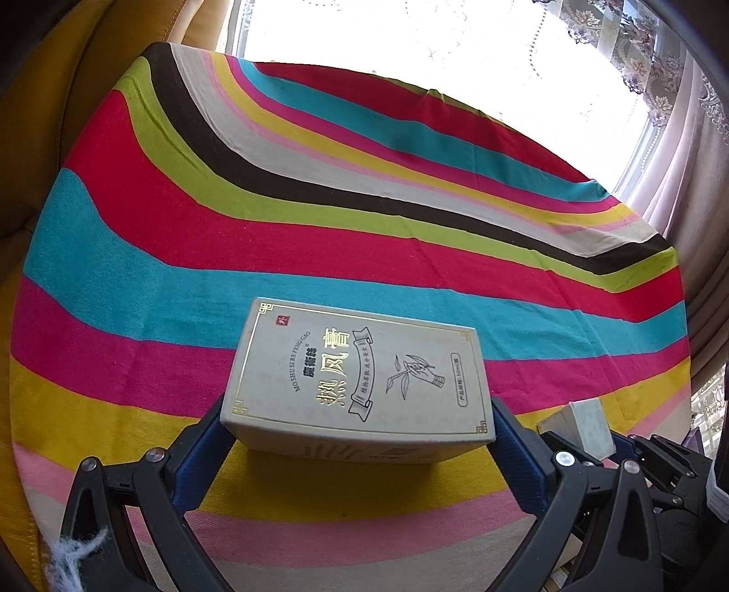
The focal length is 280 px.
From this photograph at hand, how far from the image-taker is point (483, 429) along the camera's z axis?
8.7 centimetres

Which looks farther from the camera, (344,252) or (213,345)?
(344,252)

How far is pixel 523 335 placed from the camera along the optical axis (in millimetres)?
201

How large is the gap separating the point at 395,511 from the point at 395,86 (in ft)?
1.78

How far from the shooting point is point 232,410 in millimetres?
78

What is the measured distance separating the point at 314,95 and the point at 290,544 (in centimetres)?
51.8

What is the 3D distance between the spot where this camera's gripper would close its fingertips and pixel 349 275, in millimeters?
93

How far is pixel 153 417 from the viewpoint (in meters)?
0.10

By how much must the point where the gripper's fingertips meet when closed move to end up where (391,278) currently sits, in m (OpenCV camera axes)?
(0.024, -0.062, 0.078)

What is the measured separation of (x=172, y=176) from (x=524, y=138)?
605 mm

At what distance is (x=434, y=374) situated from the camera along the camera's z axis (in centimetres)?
9.8

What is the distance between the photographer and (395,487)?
0.371 feet

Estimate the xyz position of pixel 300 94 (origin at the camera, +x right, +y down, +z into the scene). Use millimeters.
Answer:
(-93, -348, 337)

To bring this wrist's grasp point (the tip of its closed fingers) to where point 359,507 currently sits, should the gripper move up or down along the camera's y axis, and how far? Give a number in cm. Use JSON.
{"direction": "down", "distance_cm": 5.1}

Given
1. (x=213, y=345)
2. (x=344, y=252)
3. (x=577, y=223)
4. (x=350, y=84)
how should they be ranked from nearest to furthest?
(x=213, y=345) < (x=344, y=252) < (x=350, y=84) < (x=577, y=223)

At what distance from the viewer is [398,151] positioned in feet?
1.33

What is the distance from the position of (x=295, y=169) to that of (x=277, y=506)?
0.31 m

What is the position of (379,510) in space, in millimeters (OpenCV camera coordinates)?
(9, 88, 104)

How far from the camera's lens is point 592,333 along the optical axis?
234mm

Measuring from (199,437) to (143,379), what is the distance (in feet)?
0.24

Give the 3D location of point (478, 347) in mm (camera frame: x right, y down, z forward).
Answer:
(49, 14, 109)

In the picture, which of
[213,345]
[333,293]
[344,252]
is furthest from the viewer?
[344,252]

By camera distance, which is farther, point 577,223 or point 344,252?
point 577,223

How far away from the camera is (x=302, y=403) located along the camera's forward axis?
8.3cm

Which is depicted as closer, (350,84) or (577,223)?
(350,84)

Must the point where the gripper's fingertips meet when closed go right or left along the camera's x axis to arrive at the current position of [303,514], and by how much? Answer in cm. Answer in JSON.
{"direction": "left", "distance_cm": 2.4}

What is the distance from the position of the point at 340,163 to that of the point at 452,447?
350 millimetres
